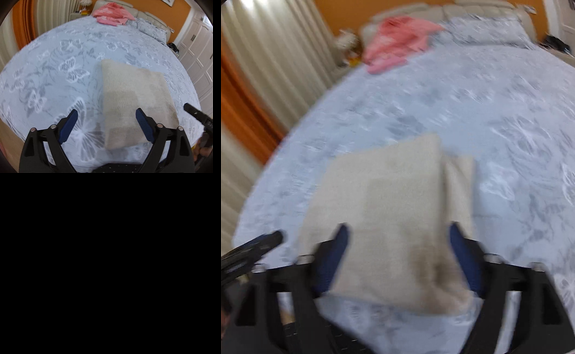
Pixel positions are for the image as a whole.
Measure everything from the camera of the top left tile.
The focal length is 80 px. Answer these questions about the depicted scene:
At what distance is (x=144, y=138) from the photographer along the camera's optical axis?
0.14 m

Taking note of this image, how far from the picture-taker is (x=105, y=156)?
5.66 inches

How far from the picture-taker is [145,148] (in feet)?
0.55

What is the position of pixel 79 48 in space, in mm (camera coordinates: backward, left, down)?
(-345, 128, -181)

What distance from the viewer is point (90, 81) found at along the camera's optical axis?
0.25 metres

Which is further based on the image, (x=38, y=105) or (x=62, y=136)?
(x=38, y=105)

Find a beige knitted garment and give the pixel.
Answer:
(133,95)

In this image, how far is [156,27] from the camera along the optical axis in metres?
1.09

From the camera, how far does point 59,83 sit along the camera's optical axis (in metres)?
0.22

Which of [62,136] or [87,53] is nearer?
[62,136]

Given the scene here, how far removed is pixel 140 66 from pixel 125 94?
255 millimetres

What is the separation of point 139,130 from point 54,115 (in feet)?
0.68

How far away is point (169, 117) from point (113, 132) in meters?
0.17

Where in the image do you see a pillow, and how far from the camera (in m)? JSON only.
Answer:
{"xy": [150, 28], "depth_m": 1.044}

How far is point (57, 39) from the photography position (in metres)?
0.37

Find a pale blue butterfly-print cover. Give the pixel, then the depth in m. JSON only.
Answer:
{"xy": [60, 66], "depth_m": 0.258}

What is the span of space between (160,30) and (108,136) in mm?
1843

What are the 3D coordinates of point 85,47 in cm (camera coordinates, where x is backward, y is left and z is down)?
(-36.0, 10.1, -19.1)

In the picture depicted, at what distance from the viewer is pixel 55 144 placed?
0.04 meters

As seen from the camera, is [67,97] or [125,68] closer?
[67,97]
